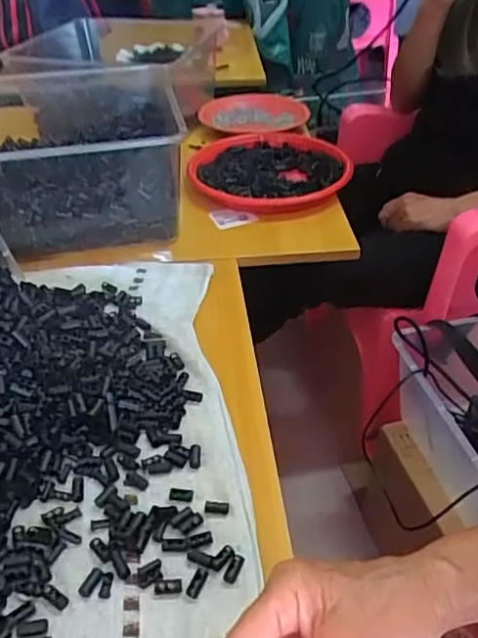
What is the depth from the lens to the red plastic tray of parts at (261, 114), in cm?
114.1
